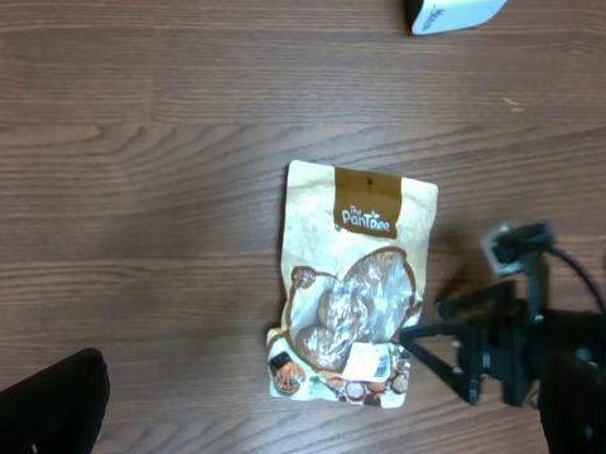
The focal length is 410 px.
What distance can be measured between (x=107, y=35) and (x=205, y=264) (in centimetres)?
22.7

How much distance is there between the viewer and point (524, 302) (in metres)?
0.314

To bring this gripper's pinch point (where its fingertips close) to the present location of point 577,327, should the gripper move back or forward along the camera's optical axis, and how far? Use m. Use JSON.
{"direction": "forward", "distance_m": 0.185}

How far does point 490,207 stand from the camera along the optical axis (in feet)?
1.389

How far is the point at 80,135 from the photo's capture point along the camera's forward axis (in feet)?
1.241

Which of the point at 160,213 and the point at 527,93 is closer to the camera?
the point at 160,213

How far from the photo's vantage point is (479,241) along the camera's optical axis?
42.3 cm

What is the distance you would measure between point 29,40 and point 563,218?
0.554 m

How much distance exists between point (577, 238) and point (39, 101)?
1.823ft

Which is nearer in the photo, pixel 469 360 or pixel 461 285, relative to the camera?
pixel 469 360

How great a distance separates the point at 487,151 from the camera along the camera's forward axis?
0.421m

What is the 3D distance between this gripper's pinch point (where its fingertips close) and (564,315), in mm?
275

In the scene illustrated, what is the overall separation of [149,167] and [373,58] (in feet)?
0.790

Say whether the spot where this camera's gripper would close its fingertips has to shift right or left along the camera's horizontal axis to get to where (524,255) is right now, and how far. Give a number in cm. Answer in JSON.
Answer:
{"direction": "right", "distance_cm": 16.3}

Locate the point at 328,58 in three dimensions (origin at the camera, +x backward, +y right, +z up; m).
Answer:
(-0.401, 0.026, 0.165)

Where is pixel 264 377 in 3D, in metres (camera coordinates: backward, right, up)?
(-0.403, -0.037, -0.148)

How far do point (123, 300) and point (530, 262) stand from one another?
1.153ft

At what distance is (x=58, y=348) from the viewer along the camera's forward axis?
0.381 metres

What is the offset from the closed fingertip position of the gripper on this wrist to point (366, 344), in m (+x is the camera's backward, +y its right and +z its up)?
(-0.290, 0.058, -0.078)

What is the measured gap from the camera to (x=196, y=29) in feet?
1.269

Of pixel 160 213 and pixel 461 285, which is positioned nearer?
pixel 160 213

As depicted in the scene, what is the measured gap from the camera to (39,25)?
372 mm

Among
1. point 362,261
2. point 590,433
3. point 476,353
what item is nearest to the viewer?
point 590,433

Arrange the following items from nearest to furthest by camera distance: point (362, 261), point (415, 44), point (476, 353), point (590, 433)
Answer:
point (590, 433) < point (476, 353) < point (362, 261) < point (415, 44)

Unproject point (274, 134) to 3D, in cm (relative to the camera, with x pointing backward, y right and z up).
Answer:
(-39.7, -2.7, 8.9)

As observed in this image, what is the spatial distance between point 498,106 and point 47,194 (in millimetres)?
449

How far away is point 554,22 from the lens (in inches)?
16.76
